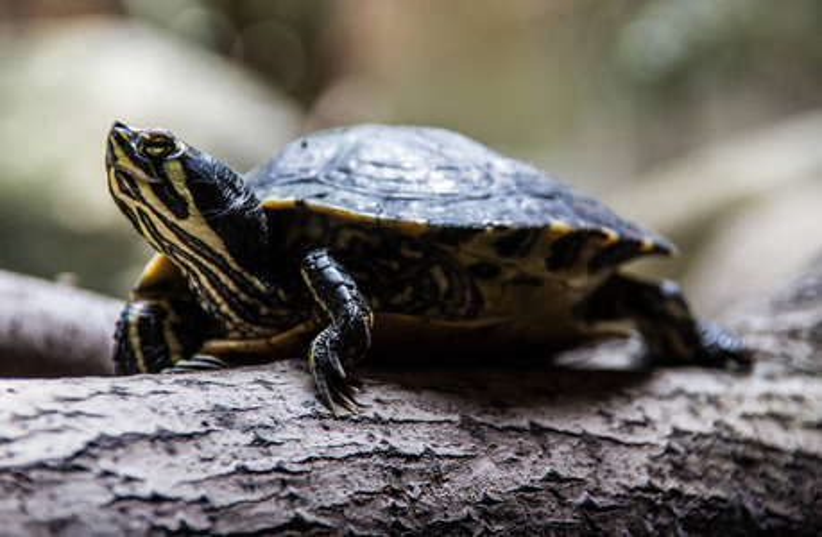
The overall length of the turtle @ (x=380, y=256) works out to 27.5 centimeters.
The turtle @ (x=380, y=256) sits 35.0 centimeters from the camera.
